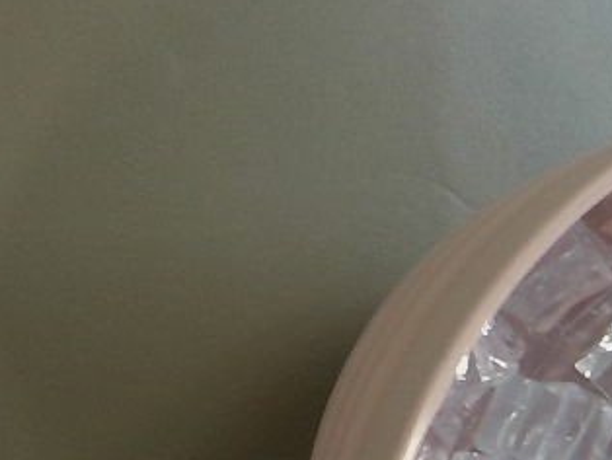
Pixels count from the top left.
Is it more than 430 millimeters from the camera to the spot at column 439, row 82? Return a boolean. Answer: false
Tell me the distance from the viewpoint to the spot at column 223, row 455. No need to be exact. Answer: 236 millimeters
What is the distance between the camera and the spot at column 449, row 186? No need to be exact. Answer: 257 millimeters
hey which is further back, the spot at column 501, row 69 or the spot at column 73, row 336 Answer: the spot at column 501, row 69
Depth of the spot at column 178, row 264 from the viewer? No need to be exact. Answer: 231 millimeters
